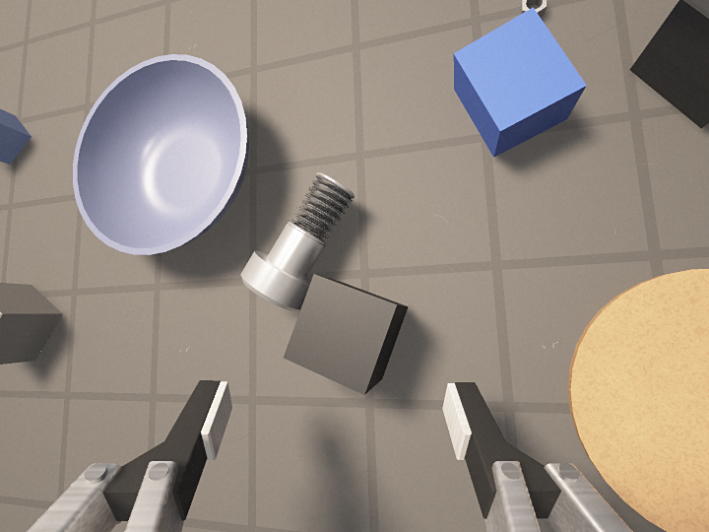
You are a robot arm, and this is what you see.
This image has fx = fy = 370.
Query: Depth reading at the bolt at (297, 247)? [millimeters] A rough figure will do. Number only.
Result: 155
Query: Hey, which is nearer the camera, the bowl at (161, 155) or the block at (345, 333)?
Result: block
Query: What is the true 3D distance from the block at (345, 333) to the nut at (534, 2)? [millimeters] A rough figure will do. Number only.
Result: 166
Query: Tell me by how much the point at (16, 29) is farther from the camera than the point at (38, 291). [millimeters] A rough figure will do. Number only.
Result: 35
